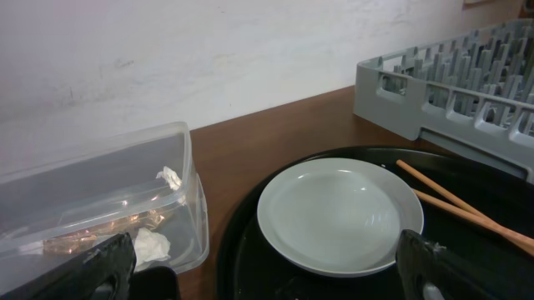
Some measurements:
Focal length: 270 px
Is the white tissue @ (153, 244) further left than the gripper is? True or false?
true
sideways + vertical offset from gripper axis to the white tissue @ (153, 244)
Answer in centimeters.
12.2 cm left, 14.5 cm down
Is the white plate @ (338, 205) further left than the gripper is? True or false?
false
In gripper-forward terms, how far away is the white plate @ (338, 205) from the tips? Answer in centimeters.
21.0 cm
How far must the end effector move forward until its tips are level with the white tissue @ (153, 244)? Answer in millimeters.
144 mm
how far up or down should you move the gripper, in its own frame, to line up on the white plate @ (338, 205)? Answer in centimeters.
14.3 cm down
